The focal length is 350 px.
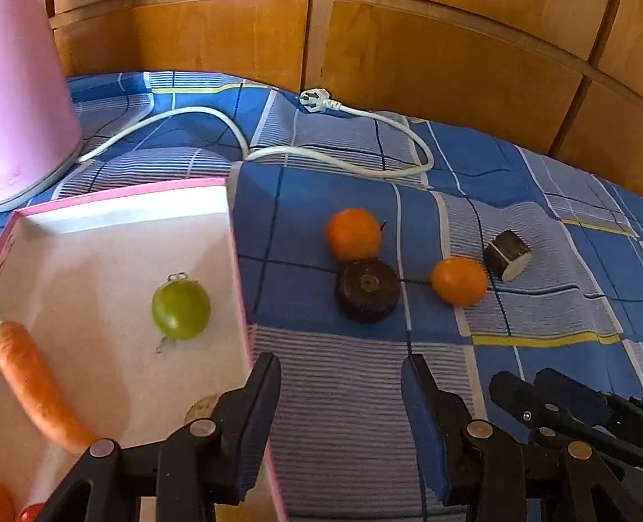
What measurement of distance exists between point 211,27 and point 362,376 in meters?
0.407

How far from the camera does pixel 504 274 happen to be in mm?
237

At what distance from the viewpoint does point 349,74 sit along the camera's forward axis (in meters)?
0.385

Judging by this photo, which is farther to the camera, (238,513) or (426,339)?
(426,339)

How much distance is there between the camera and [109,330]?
0.576 feet

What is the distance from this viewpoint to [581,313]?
21.9 cm

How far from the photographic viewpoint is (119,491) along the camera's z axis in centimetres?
5.7

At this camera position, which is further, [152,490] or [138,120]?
[138,120]

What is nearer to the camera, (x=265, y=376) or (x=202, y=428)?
(x=202, y=428)

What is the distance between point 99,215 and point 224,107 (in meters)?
0.213

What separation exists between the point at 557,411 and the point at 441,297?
124 millimetres

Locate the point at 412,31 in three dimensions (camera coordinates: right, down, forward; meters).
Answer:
(0.105, -0.275, 0.337)

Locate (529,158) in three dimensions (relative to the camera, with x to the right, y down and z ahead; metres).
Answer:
(0.276, -0.140, 0.389)

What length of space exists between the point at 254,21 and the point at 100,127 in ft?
0.732

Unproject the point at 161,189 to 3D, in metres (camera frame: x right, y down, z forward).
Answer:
(-0.114, -0.051, 0.225)

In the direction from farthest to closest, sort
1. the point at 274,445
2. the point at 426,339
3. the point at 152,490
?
the point at 426,339 > the point at 274,445 > the point at 152,490

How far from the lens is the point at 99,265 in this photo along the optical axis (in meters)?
0.205

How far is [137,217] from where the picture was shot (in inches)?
9.13

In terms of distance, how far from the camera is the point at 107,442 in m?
0.068

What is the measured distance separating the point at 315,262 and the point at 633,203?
0.555 metres

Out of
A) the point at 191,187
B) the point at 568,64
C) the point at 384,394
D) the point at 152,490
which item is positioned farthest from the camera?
the point at 568,64

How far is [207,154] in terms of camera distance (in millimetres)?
269

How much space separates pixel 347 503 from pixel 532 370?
5.86 inches
